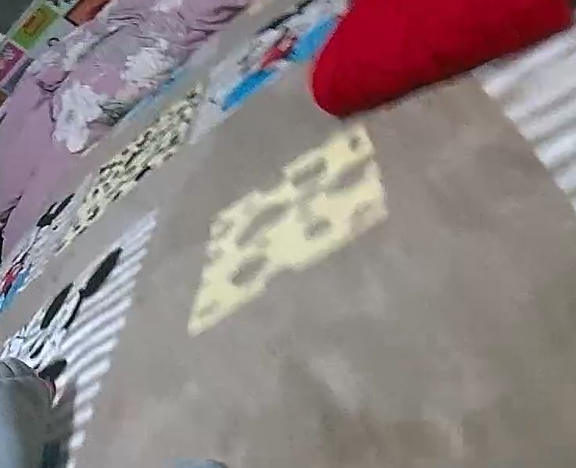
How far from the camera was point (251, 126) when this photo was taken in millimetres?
573

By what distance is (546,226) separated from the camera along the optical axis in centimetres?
21.8

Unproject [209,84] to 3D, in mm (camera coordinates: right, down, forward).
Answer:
(-116, -237, 892)

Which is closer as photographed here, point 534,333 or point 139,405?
point 534,333

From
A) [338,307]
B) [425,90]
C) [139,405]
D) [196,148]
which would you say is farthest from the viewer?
[196,148]

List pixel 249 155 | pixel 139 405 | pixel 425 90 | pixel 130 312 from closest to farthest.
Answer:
pixel 139 405
pixel 425 90
pixel 130 312
pixel 249 155

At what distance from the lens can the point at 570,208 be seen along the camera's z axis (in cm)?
21.6

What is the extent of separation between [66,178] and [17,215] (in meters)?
0.38

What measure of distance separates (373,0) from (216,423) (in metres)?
0.33

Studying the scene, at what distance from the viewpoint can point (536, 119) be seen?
0.893 ft

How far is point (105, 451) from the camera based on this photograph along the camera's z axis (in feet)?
1.01

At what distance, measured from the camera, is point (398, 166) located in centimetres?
32.9

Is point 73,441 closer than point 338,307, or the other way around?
point 338,307

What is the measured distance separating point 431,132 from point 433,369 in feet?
0.55

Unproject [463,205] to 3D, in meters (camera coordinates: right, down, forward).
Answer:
(0.082, -0.016, 0.265)

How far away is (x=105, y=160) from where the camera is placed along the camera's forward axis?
3.554 feet

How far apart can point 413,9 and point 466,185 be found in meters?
0.15

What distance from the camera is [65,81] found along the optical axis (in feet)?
4.98

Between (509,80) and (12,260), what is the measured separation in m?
1.02

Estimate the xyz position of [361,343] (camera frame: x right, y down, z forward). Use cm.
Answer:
(3.1, 4.5, 24.2)

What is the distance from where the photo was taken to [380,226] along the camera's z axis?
0.30 metres

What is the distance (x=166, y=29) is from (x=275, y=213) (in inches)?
44.50
